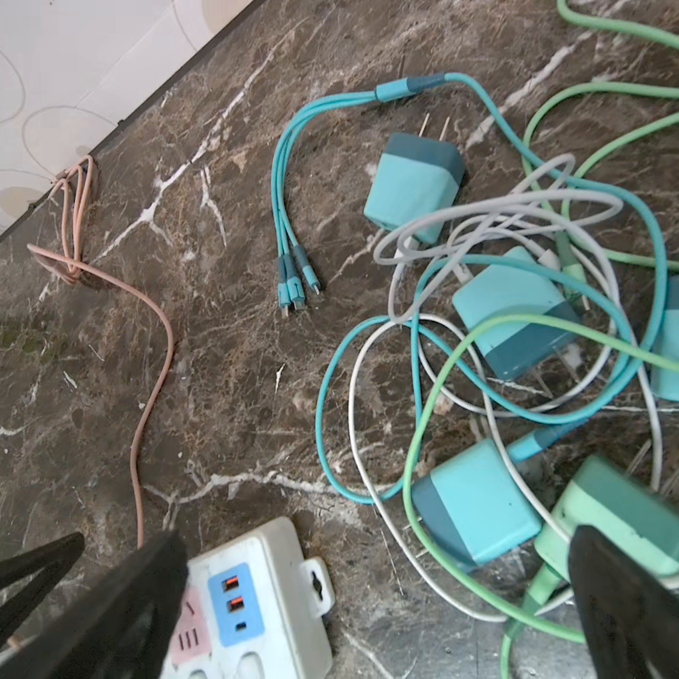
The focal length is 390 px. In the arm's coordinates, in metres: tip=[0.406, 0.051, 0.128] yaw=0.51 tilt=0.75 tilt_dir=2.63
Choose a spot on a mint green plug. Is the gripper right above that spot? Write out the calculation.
Mint green plug: at (617, 511)
Spot straight below the gripper: (466, 480)
Gap right in the picture ≈ 0.058 m
Gap up in the picture ≈ -0.005 m
Picture right, in the arm's axes = (cos(yaw), sin(yaw)) = (cos(0.51), sin(0.51)) = (0.873, 0.488)
Picture up, in the arm's axes = (-sin(yaw), cos(yaw)) = (-0.488, 0.873)
Move = gap right × picture right + gap up × picture up = 0.058 × (0.873, 0.488) + (-0.005) × (-0.488, 0.873) = (0.053, 0.024) m
Goal = tip + move = (0.406, 0.051) + (0.053, 0.024) = (0.459, 0.075) m
Length of the move = √(0.053² + 0.024²) = 0.058 m
Lined up (within 0.02 m)? 0.058 ≥ 0.02, so no
